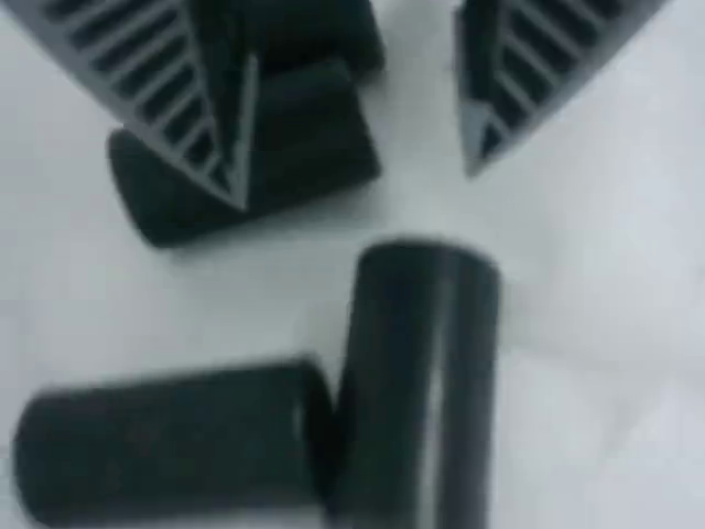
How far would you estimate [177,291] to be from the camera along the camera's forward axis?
152 mm

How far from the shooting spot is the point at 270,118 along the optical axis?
0.380 feet

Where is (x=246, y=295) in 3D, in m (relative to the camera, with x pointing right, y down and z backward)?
(-0.031, 0.012, -0.153)

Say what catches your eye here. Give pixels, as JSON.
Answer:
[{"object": "black cylindrical sleeves", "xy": [424, 386]}]

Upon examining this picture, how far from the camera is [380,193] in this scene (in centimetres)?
14.5

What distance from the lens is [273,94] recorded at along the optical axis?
117 mm

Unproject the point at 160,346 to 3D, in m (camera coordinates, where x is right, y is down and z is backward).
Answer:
(-0.059, 0.028, -0.158)

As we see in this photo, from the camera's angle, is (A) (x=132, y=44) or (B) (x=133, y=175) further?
(B) (x=133, y=175)

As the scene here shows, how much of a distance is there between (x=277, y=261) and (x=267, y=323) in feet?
0.07

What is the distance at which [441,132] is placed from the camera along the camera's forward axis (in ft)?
0.46

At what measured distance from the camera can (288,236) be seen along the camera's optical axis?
14.8 centimetres

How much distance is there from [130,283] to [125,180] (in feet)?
0.13

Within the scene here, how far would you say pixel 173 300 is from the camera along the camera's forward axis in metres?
0.15

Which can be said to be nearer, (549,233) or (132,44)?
(132,44)

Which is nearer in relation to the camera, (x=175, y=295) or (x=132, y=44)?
(x=132, y=44)

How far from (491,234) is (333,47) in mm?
70

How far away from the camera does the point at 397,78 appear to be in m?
0.14
